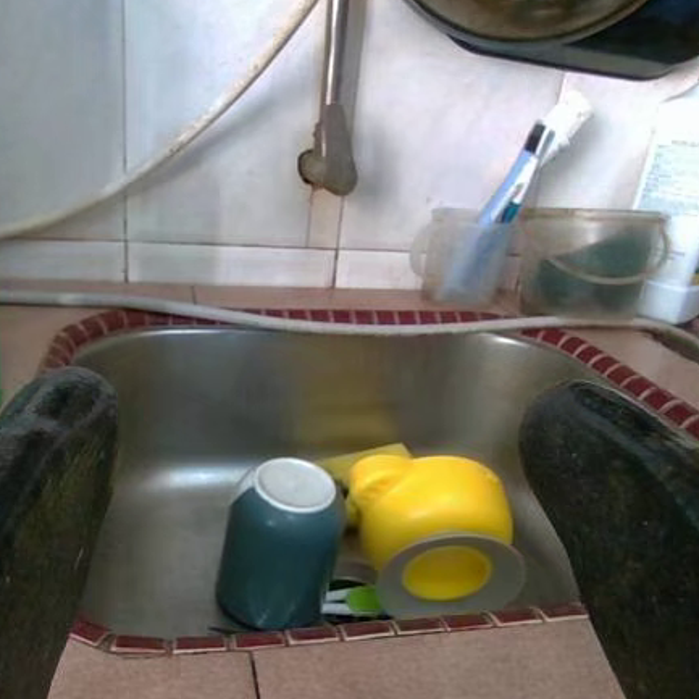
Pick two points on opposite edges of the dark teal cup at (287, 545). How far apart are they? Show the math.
Physical span ≈ 7.4 cm
Edges: (224, 534), (337, 555)
Span in the image = √((337 − 224)² + (555 − 534)²) = 115 px
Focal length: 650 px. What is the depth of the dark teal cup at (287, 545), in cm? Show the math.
Depth = focal length × physical span / span in the image = 650 × 7.4 / 115 = 41.8 cm
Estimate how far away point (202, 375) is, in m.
0.521
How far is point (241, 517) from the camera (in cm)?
41.3
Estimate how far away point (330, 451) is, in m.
0.574
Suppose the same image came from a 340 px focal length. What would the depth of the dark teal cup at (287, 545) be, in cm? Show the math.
Depth = focal length × physical span / span in the image = 340 × 7.4 / 115 = 21.9 cm
